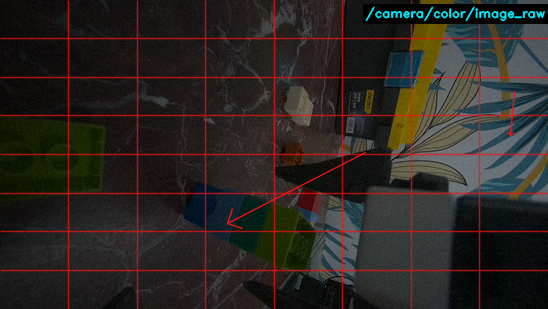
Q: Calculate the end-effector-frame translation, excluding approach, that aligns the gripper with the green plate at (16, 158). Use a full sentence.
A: Depth aside, aligning with the green plate at (16, 158) needs a move of 94 mm left and 52 mm up.
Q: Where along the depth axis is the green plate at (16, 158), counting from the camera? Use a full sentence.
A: From the viewpoint of this photo, the green plate at (16, 158) is 90 mm away.
